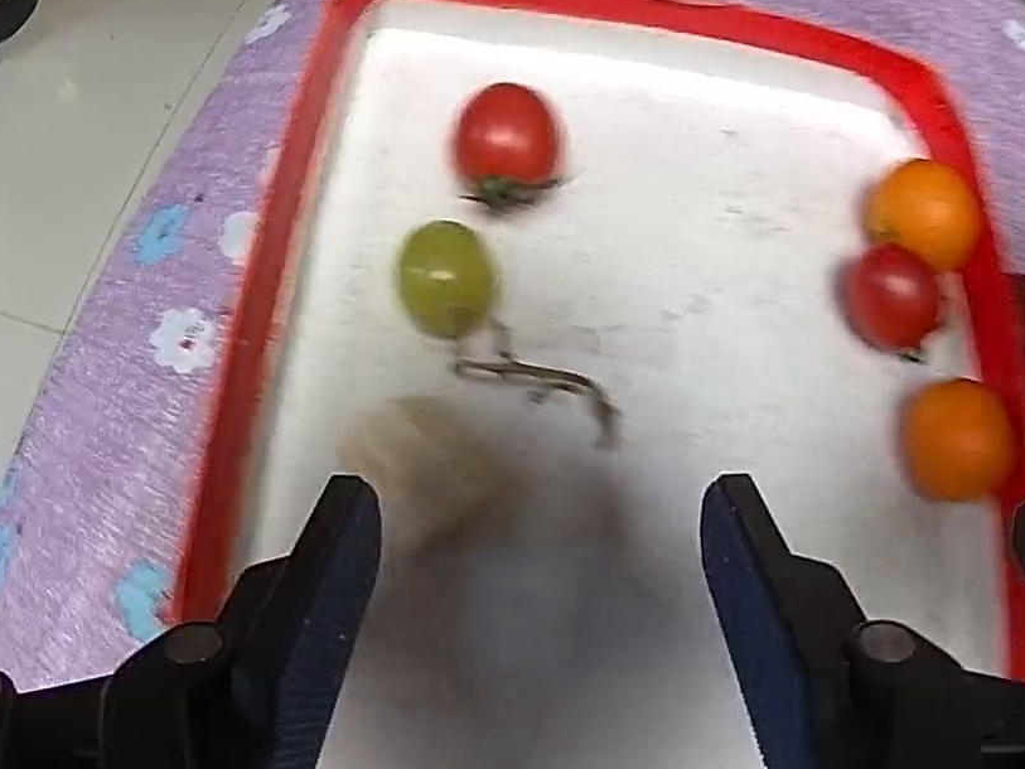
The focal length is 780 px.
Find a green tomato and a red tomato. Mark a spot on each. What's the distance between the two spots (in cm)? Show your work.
Green tomato: pixel (448, 279), depth ≈ 18.3 cm
Red tomato: pixel (889, 290), depth ≈ 19.6 cm
Gap in the image plane ≈ 11.7 cm
Depth gap = 19.6 - 18.3 = 1.3 cm
Total distance = √(gap in the image plane² + depth gap²) = √(11.7² + 1.3²) = 11.8 cm
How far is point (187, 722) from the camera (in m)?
0.062
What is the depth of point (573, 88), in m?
0.243
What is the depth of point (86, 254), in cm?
106.3
